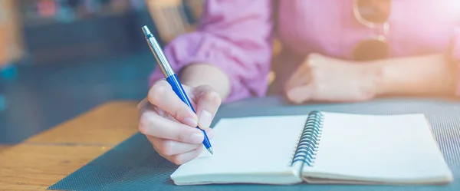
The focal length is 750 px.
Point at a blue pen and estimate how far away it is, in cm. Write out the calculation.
Location: (171, 75)
Opposite edges: (143, 26), (211, 152)
Span in pixels = sqrt((211 - 143)^2 + (152 - 26)^2) = 143 px
Actual span: about 14.1 cm
Distance = focal length * actual span / span in pixels = 750 * 14.1 / 143 = 74.0 cm
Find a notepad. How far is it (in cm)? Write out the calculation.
Location: (320, 150)
Opposite edges: (171, 176), (438, 148)
Span in pixels = sqrt((438 - 171)^2 + (176 - 148)^2) = 268 px
Actual span: about 25.3 cm
Distance = focal length * actual span / span in pixels = 750 * 25.3 / 268 = 70.8 cm
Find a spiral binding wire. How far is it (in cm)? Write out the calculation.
Location: (309, 139)
Opposite edges: (303, 161), (318, 111)
Span in pixels = sqrt((318 - 303)^2 + (161 - 111)^2) = 52 px
Actual span: about 5.1 cm
Distance = focal length * actual span / span in pixels = 750 * 5.1 / 52 = 73.6 cm
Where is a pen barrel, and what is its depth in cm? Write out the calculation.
Location: (185, 100)
Opposite edges: (171, 75), (210, 146)
Span in pixels = sqrt((210 - 171)^2 + (146 - 75)^2) = 81 px
Actual span: about 8.0 cm
Distance = focal length * actual span / span in pixels = 750 * 8.0 / 81 = 74.1 cm
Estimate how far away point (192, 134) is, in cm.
71.3
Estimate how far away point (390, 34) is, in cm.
96.1
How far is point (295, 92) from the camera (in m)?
0.942
